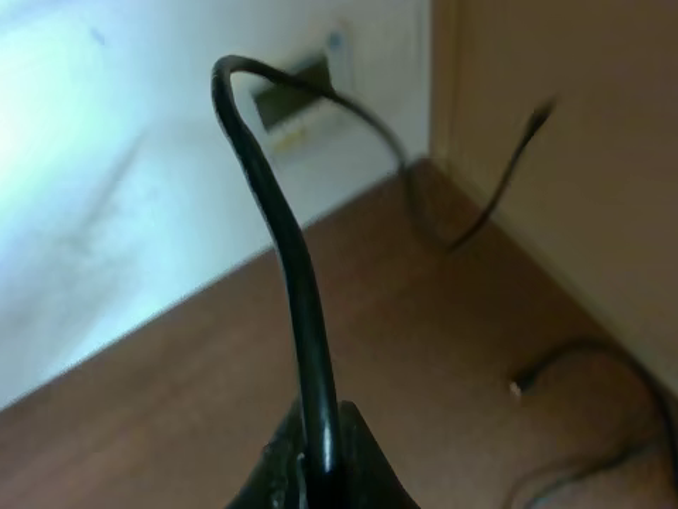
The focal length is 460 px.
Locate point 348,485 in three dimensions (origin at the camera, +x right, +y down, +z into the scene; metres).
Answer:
(0.001, 0.031, 0.061)

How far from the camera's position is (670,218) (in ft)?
1.247

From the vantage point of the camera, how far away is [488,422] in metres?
0.479

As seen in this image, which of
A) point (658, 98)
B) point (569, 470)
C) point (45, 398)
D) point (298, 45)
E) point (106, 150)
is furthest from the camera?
point (45, 398)

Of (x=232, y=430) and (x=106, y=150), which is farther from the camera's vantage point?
(x=232, y=430)

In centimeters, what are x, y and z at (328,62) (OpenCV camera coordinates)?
(-1.0, -18.2, 43.4)

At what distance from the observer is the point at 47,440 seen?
521mm

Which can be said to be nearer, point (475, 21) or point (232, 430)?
point (475, 21)

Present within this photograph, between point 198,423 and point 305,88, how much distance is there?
1.241ft

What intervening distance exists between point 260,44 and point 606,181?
33.0 cm

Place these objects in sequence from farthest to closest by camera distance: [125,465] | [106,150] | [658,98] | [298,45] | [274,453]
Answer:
1. [125,465]
2. [298,45]
3. [106,150]
4. [658,98]
5. [274,453]

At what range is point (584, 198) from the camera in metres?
0.455

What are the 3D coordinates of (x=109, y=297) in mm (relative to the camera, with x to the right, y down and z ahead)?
(-261, 49, 512)

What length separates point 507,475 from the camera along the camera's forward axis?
453mm

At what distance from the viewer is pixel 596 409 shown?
0.474 m

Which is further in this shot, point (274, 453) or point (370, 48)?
point (370, 48)

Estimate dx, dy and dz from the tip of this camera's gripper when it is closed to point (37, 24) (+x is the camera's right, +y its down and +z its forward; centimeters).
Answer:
(-19.2, -18.3, 19.3)

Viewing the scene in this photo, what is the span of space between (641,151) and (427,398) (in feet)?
1.007

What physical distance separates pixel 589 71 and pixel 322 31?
22.6 cm

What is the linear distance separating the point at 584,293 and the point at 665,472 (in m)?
0.188

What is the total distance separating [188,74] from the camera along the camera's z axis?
37.1 centimetres

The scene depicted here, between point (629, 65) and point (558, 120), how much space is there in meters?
0.093

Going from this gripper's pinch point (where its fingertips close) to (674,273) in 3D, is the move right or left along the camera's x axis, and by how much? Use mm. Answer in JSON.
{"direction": "right", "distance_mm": 296}

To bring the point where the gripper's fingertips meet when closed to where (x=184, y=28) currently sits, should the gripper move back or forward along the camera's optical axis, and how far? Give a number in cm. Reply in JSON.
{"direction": "forward", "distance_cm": 24.7}

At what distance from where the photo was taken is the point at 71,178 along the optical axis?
0.379 metres

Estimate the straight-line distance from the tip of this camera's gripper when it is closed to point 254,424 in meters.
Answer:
0.447

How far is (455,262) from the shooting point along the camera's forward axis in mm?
576
